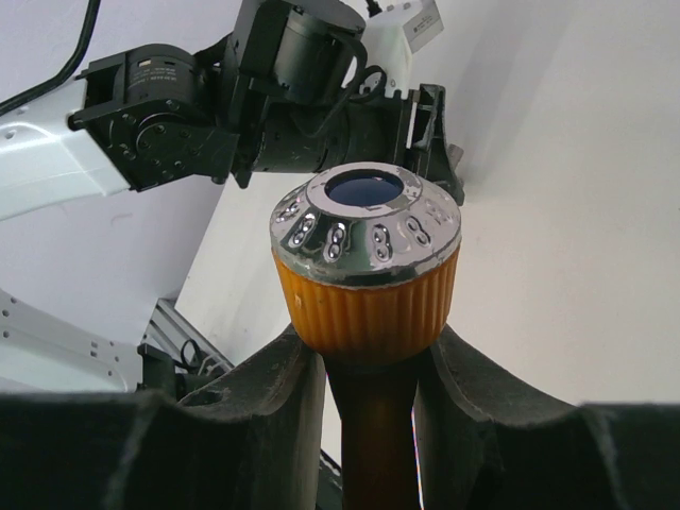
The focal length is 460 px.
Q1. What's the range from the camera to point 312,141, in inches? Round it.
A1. 12 inches or so.

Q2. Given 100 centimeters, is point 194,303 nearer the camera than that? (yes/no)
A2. yes

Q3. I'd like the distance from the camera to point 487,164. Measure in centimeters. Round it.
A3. Estimated at 43 centimeters.

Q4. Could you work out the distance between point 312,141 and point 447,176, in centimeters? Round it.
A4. That's roughly 14 centimeters.

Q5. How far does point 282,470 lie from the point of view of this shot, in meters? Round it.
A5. I'd estimate 0.06 meters.

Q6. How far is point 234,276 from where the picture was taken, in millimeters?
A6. Estimated at 703 millimeters.

